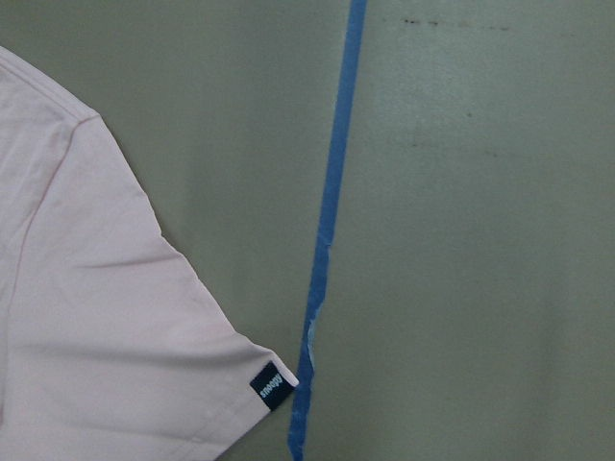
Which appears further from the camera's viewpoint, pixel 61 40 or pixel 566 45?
pixel 61 40

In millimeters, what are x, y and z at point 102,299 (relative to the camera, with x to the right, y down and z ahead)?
(-127, 43, 273)

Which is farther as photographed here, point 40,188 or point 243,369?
point 40,188

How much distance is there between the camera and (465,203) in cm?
26.3

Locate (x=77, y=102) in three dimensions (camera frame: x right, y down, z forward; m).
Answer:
(-0.152, -0.083, 0.292)

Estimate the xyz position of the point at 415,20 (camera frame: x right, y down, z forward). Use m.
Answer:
(0.068, -0.132, 0.281)

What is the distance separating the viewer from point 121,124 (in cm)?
28.9

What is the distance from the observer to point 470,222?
261mm

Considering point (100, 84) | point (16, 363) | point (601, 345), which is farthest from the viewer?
point (100, 84)

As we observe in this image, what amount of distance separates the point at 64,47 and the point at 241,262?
19.2 cm

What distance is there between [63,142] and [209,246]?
0.392 feet

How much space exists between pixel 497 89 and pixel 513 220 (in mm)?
81

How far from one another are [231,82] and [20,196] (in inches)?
6.07

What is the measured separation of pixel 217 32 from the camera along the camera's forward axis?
0.292 metres

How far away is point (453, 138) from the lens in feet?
0.882

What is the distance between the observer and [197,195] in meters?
0.278

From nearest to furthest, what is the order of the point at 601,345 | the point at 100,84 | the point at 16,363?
the point at 601,345, the point at 16,363, the point at 100,84

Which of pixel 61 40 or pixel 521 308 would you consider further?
pixel 61 40

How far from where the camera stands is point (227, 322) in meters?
0.265

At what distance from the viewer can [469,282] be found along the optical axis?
257mm

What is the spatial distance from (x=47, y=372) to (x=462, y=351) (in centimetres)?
24.7

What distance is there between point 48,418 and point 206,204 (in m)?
0.159

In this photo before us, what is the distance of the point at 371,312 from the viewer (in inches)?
10.20
